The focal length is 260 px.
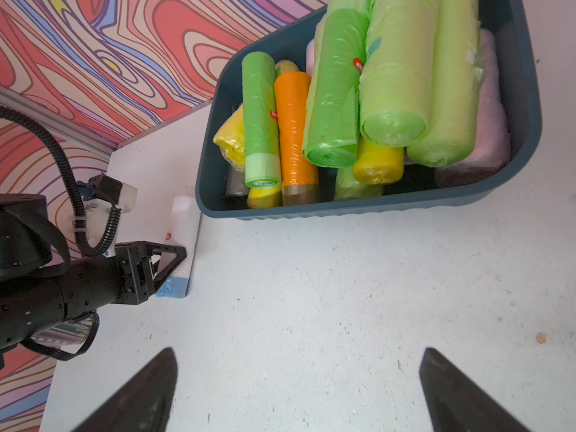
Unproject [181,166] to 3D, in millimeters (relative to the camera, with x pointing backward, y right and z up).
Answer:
(-526, -212, 92)

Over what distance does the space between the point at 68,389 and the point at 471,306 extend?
68.2 centimetres

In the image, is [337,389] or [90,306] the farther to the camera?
[90,306]

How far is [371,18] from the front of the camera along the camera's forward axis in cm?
21.1

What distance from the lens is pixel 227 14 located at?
416 millimetres

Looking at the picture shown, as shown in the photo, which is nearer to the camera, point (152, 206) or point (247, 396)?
point (247, 396)

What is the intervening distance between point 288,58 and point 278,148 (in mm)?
160

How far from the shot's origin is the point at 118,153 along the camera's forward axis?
2.277 feet

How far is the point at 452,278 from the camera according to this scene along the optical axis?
236 mm

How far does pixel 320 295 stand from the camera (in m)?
0.298

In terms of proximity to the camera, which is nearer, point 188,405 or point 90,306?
point 90,306

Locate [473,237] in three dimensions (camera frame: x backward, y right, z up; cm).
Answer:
(-23.6, 17.4, -1.9)

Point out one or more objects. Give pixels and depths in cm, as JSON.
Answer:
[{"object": "storage box", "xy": [341, 208], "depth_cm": 23.5}, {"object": "held roll", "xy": [182, 240], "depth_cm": 43.6}]

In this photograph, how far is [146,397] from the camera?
77 mm

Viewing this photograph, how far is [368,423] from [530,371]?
13.9cm

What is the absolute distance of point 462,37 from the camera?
0.202m

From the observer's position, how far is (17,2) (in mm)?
423

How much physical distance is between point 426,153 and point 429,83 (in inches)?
1.92
